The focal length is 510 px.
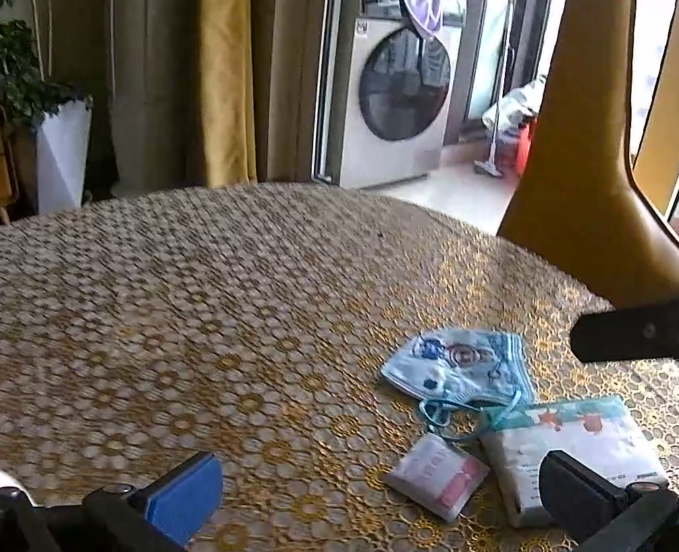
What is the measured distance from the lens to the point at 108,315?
40.5cm

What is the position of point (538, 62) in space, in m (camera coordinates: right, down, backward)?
(1.042, -1.188, -2.422)

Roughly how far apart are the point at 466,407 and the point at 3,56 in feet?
5.576

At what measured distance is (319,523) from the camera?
258 mm

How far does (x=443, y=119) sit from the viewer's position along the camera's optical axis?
2068mm

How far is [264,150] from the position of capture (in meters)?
1.632

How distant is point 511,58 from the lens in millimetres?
2326

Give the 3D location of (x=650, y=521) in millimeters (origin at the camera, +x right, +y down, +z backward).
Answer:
(53, 41, -67)

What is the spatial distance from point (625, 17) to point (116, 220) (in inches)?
29.55

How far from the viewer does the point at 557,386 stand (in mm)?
362

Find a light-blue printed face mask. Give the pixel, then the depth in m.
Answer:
(457,369), 0.367 m

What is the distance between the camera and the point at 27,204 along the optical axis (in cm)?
151.5

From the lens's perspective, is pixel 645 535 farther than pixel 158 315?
No

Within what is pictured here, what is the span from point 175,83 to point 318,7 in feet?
1.673

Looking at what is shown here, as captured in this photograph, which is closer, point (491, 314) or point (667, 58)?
point (491, 314)

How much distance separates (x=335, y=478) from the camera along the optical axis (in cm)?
28.5

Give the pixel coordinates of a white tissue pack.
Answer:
(578, 457)

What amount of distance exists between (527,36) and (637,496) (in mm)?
2755

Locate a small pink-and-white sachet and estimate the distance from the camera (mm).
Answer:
[436, 480], 276 mm

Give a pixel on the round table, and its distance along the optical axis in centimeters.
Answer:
(171, 305), 42.1 centimeters

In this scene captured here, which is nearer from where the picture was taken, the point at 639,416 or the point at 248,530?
the point at 248,530
